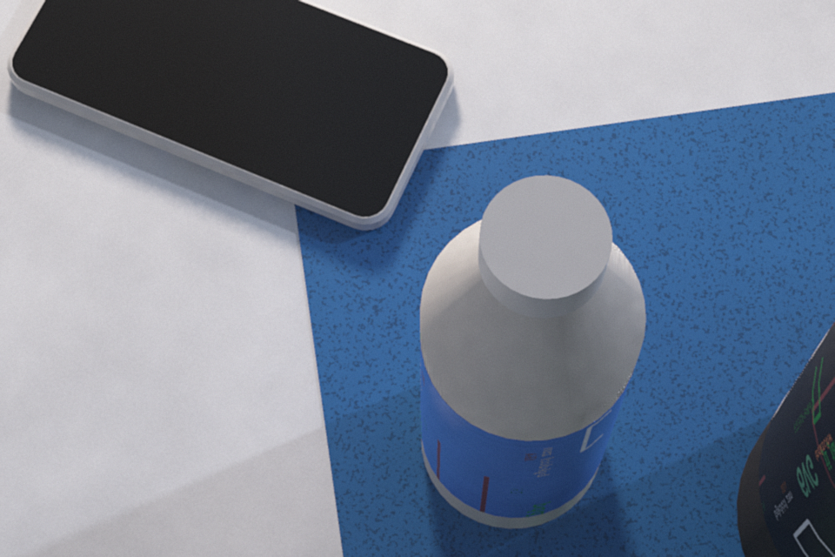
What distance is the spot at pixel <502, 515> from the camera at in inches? 21
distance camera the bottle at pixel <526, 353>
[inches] 17
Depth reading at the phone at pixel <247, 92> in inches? 24
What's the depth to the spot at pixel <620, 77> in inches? 24
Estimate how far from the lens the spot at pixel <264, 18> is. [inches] 24
